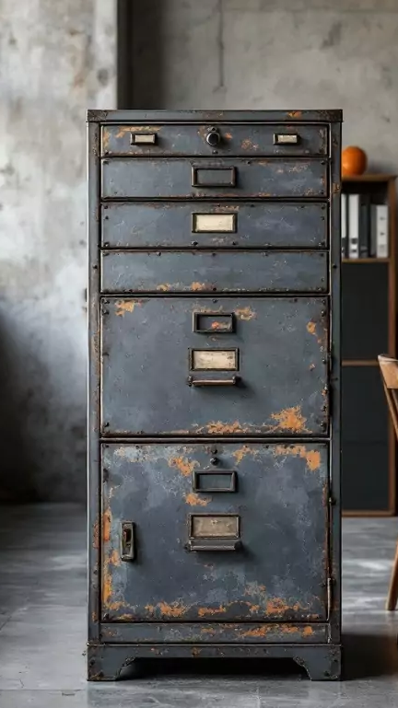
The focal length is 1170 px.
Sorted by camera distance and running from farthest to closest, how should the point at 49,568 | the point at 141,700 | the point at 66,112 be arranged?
the point at 66,112 > the point at 49,568 > the point at 141,700

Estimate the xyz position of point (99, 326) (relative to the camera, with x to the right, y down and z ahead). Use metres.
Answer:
(-0.26, -0.07, 3.12)

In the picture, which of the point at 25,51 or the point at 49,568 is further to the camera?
the point at 25,51

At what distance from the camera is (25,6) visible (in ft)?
19.8

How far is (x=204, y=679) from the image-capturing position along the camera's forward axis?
3.15m

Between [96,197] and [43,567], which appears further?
[43,567]

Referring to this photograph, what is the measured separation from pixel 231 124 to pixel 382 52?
3.53 metres

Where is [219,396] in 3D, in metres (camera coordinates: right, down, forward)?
(0.06, 0.11, 3.11)

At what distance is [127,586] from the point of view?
3112 mm

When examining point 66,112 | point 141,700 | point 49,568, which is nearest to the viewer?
point 141,700

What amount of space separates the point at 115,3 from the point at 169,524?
3647 millimetres

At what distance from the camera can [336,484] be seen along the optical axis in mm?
3095

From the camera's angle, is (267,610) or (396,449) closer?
(267,610)

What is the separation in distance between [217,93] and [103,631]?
3925 mm

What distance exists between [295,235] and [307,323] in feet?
0.78

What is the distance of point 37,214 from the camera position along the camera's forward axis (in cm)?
607

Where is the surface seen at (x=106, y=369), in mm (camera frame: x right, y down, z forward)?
(-247, 42, 3124)

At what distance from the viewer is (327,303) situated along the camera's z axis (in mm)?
3093

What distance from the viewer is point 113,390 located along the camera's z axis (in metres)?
3.13

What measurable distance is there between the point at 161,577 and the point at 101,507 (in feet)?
0.80

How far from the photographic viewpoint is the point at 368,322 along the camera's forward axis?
5.92 meters

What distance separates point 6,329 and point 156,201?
314 centimetres

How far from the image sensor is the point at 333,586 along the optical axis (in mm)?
3087
